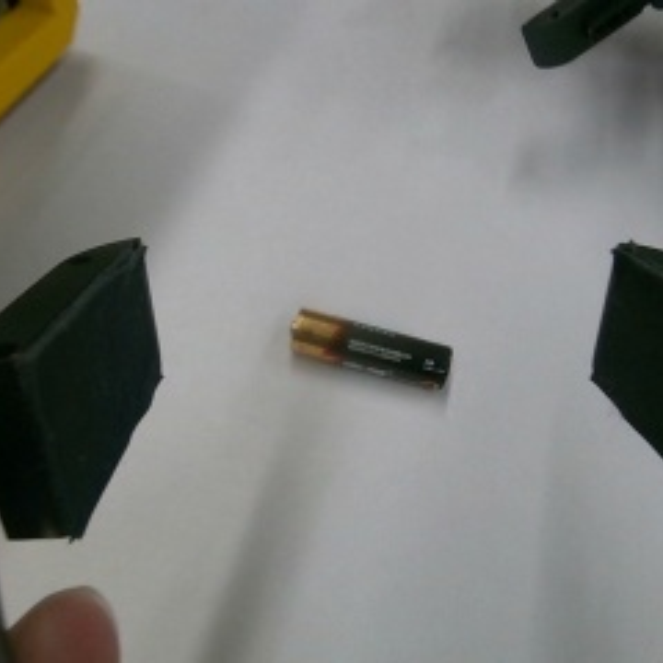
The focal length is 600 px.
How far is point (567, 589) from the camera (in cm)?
15.9
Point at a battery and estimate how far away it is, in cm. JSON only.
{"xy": [374, 349], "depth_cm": 17.9}
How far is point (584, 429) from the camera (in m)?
0.185
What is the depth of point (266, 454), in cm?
16.8
